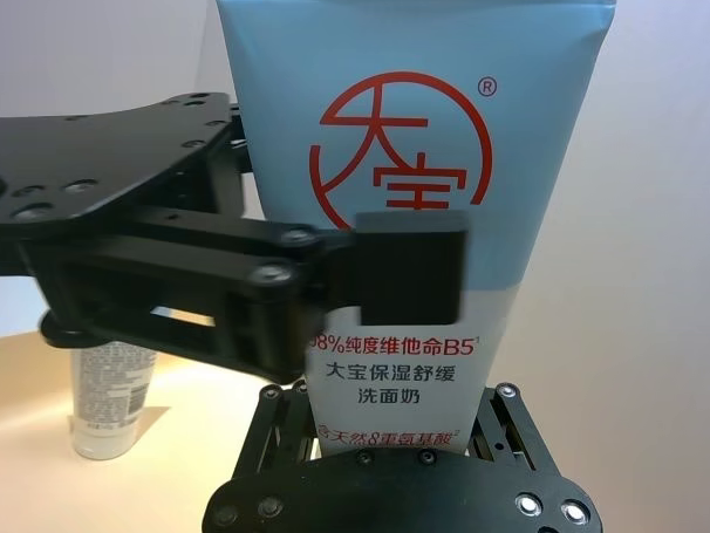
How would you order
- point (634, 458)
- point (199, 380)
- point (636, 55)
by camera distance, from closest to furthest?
point (636, 55), point (634, 458), point (199, 380)

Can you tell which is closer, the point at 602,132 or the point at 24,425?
the point at 602,132

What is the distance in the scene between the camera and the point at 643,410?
0.321 meters

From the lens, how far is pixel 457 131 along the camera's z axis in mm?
92

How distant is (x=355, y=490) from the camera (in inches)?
4.57

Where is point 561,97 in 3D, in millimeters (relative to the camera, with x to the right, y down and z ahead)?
(40, -33, 89)

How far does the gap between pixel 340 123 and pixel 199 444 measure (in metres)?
0.398

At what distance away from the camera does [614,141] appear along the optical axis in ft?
1.040

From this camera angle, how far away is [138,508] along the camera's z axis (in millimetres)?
345

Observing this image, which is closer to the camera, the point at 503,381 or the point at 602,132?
the point at 602,132

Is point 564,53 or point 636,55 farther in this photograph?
point 636,55

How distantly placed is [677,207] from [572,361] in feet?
0.433

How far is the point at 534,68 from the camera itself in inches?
3.36

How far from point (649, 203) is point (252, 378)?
40.9 cm

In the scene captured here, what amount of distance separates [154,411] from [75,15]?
46.9 centimetres

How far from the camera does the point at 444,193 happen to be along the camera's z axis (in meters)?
0.099

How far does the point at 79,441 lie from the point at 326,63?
393mm

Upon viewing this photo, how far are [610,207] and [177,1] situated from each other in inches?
22.74

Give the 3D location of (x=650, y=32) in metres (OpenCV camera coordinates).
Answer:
(0.194, -0.154, 0.296)

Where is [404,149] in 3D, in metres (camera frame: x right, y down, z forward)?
(0.010, -0.024, 0.094)

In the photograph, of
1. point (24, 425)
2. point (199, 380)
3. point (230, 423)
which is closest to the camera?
point (24, 425)

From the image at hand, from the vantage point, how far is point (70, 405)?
1.326 feet

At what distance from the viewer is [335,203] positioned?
10.2 centimetres
